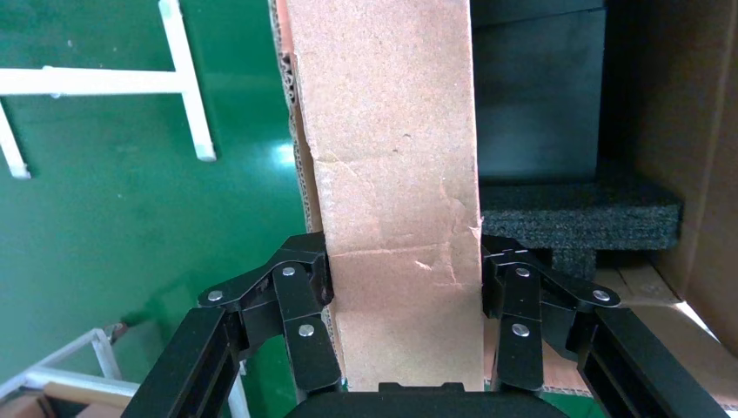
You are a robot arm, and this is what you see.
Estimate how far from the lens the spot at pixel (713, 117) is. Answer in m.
About 0.295 m
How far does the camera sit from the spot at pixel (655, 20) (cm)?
About 36.2 cm
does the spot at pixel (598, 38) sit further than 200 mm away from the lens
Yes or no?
Yes
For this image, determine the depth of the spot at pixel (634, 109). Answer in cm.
About 41.2 cm
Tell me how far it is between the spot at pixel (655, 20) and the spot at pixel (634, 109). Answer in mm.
About 89 mm
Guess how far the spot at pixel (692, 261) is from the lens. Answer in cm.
About 33.2 cm
